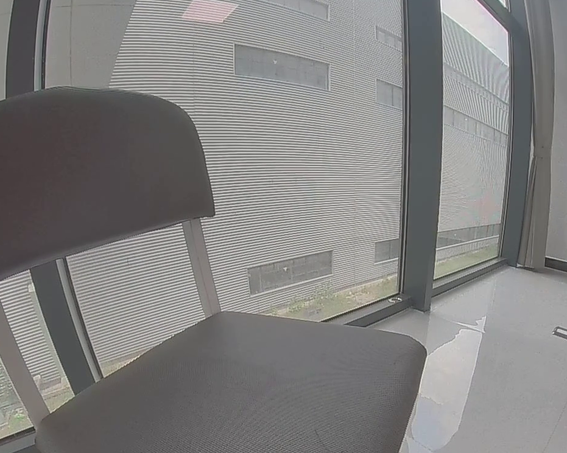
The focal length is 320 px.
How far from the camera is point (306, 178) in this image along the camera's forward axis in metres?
1.220

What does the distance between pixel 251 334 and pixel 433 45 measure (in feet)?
5.049

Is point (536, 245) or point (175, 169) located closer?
point (175, 169)

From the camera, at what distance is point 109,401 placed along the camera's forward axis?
295 mm

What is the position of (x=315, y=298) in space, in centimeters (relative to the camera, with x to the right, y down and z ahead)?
(13.1, 29.7, 128.3)

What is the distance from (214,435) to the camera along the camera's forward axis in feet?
0.773

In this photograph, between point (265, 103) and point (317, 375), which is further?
point (265, 103)

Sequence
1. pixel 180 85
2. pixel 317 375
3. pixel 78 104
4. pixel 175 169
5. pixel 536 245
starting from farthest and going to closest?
pixel 536 245 → pixel 180 85 → pixel 175 169 → pixel 78 104 → pixel 317 375

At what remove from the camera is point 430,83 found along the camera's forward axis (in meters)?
1.366

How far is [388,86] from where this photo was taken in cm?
143.2

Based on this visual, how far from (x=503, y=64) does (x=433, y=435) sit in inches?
106.98

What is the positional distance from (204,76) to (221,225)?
469 millimetres

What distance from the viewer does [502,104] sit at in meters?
2.122

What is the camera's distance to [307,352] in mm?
369

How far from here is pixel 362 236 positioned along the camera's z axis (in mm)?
1412

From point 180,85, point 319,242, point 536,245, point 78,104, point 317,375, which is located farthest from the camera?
point 536,245

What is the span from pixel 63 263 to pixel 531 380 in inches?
59.81

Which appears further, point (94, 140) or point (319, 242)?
point (319, 242)

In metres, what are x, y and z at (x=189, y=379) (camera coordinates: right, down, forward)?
(-0.113, 0.168, 0.328)

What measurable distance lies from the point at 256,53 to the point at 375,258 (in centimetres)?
99.7

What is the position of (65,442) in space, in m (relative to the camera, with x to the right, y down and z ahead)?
(-0.227, 0.191, 0.233)

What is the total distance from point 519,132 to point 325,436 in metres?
2.878

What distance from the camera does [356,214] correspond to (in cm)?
138.2
